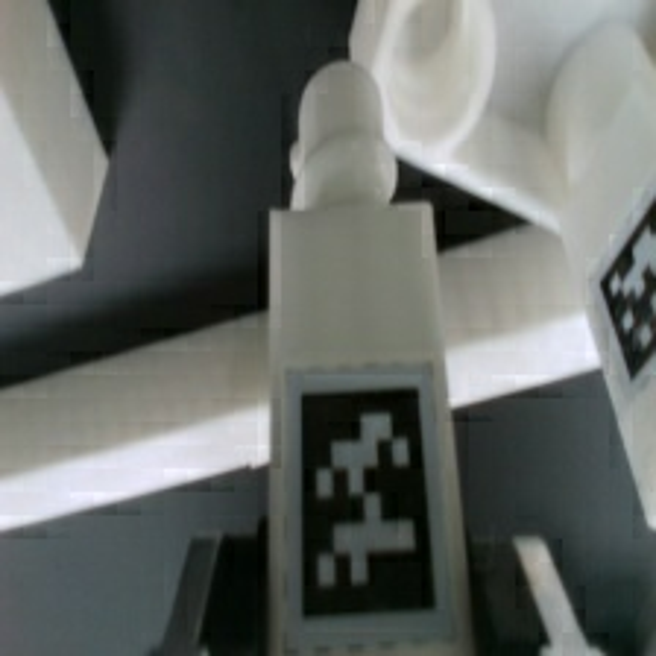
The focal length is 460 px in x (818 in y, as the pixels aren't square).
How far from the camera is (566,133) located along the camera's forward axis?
152 millimetres

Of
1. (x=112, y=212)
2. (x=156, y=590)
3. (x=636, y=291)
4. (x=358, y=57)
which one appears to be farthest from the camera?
(x=156, y=590)

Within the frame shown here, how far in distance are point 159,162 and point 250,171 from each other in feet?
0.108

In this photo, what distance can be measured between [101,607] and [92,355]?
0.151 meters

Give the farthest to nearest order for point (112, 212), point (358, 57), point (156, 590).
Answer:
1. point (156, 590)
2. point (112, 212)
3. point (358, 57)

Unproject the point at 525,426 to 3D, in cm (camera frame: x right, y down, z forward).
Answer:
(10.5, 3.2, 25.2)

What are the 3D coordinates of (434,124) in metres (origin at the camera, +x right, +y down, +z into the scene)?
(0.031, -0.034, 0.139)

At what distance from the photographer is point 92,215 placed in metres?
0.157

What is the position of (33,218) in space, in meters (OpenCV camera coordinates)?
(-0.090, -0.018, 0.139)

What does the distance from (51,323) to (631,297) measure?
21.6cm

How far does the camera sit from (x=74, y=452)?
0.192 meters

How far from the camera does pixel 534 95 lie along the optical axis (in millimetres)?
163

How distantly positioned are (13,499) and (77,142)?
99 millimetres

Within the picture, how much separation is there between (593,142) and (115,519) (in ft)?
0.853

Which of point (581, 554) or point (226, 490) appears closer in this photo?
point (226, 490)

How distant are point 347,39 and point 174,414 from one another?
0.357 feet

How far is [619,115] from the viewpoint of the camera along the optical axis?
136mm

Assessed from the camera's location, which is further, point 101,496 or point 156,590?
point 156,590

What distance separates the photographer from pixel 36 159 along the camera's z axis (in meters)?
0.133

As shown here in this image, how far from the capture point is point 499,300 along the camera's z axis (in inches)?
7.07

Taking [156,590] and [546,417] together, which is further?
[156,590]

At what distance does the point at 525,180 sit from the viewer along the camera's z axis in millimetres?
155

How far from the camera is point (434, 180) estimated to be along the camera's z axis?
0.181 meters
